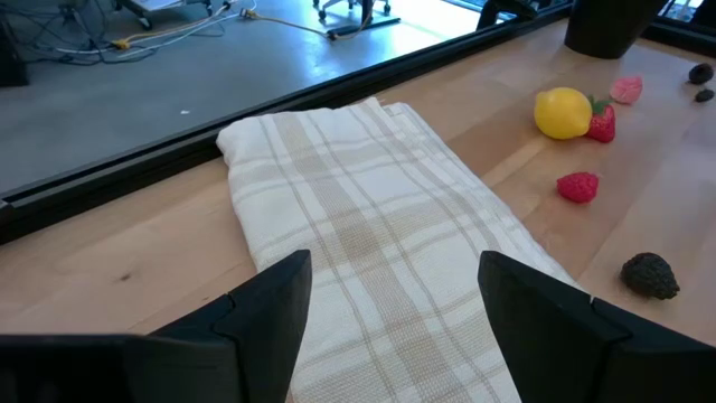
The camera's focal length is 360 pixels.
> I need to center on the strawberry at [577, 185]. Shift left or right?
right
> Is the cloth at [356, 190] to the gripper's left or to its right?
left
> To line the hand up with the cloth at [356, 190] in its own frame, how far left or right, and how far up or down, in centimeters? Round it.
left: 1 cm; down: 2 cm
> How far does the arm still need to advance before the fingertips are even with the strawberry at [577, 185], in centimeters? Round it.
17 cm
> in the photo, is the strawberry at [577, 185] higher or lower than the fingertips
higher
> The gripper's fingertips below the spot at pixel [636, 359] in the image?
no
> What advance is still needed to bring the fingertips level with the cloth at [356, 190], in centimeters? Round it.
14 cm
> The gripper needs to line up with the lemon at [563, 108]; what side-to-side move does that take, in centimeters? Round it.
right: 17 cm
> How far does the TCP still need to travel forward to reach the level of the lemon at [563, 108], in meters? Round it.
0.24 m
